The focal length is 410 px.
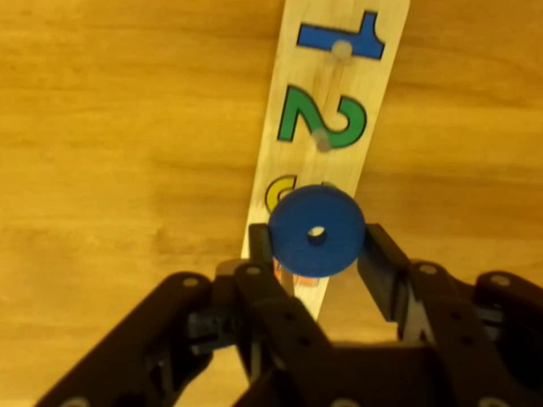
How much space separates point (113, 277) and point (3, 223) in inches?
2.82

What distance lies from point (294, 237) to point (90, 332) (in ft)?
0.622

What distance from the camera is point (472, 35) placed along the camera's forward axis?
0.653 feet

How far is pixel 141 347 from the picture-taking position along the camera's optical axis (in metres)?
0.089

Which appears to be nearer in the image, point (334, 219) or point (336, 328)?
point (334, 219)

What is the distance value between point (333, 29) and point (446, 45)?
5.6cm

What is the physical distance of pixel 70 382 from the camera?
79 millimetres

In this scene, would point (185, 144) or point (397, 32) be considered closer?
point (397, 32)

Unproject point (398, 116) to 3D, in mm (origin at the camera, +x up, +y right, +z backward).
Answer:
(44, 64, -214)

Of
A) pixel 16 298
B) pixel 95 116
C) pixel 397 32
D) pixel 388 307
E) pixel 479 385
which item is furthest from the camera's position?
pixel 16 298

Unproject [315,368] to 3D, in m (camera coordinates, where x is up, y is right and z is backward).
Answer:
(-0.031, 0.008, -0.078)

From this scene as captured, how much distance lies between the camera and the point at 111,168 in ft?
0.732

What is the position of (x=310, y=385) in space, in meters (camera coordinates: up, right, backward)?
(-0.032, 0.007, -0.073)

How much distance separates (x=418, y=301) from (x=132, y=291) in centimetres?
19.6

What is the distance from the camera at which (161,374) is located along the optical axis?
0.304ft

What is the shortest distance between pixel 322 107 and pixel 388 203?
0.070 metres

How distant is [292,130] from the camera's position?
20.8 cm

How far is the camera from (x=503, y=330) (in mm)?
119

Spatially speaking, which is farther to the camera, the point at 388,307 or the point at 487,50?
the point at 487,50

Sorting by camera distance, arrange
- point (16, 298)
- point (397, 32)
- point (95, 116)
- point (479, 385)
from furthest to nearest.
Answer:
point (16, 298)
point (95, 116)
point (397, 32)
point (479, 385)

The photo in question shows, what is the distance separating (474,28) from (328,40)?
6.8cm

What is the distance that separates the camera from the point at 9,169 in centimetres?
22.2

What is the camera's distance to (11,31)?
19.2cm
